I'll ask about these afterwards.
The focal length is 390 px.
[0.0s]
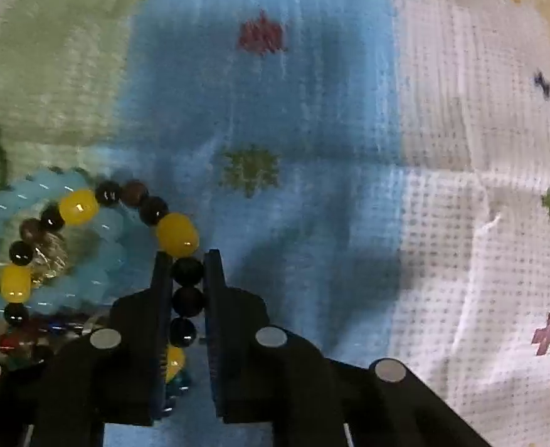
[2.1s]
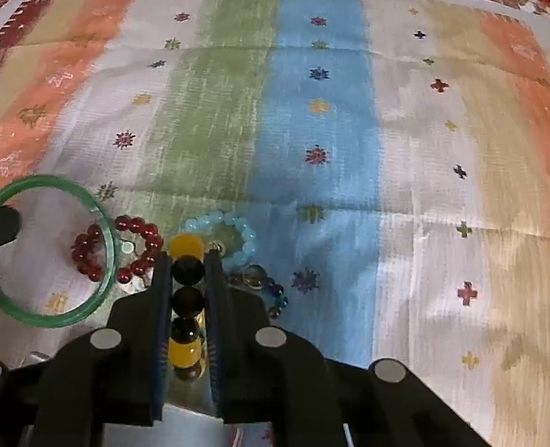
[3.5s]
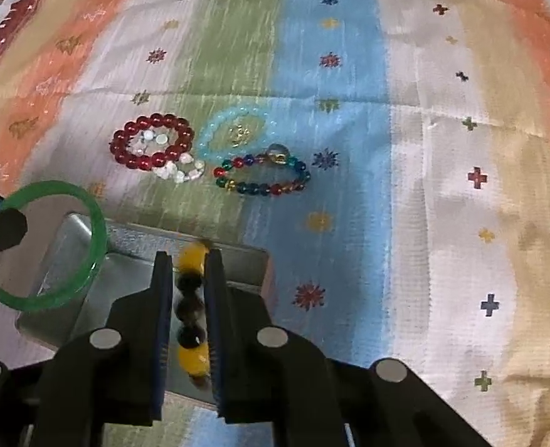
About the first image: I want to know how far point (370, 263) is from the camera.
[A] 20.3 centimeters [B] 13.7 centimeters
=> [B] 13.7 centimeters
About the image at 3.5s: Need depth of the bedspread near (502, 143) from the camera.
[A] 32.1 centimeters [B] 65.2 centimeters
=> [A] 32.1 centimeters
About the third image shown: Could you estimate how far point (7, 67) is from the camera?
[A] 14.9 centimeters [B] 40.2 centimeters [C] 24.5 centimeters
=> [B] 40.2 centimeters
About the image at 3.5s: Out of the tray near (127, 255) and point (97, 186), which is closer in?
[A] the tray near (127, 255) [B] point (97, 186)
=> [A] the tray near (127, 255)
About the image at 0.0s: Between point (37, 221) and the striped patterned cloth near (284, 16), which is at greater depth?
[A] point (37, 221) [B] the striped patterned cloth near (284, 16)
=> [B] the striped patterned cloth near (284, 16)
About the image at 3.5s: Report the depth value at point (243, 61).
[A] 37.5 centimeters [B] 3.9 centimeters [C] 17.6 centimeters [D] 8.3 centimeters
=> [A] 37.5 centimeters
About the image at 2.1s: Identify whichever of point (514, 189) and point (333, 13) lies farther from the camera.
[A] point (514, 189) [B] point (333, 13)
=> [B] point (333, 13)
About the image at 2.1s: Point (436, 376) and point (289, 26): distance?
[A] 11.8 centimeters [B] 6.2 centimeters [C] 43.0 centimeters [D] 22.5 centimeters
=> [C] 43.0 centimeters
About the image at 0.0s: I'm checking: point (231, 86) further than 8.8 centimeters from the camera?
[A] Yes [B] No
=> [A] Yes
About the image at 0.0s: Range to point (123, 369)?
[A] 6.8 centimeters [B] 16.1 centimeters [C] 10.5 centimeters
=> [A] 6.8 centimeters
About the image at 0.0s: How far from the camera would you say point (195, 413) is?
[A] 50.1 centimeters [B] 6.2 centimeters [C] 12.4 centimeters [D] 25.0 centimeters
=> [C] 12.4 centimeters
